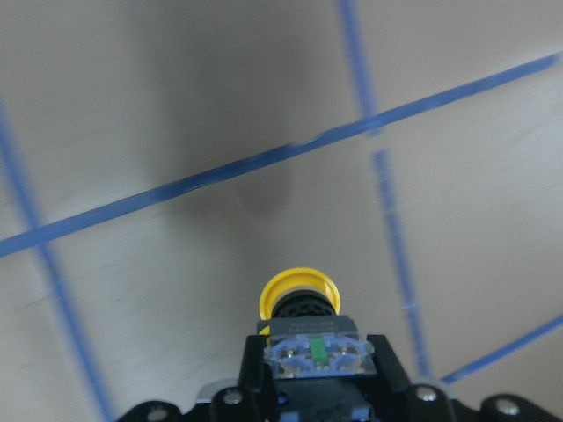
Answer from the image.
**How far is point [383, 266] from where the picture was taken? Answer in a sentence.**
The depth is 34.5 cm.

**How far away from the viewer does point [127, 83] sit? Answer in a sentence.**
Point [127, 83] sits about 26.9 cm away.

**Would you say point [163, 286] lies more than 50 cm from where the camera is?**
nope

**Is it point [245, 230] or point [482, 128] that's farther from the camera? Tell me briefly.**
Farther: point [482, 128]

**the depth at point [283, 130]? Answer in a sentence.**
Point [283, 130] sits about 30.5 cm away.

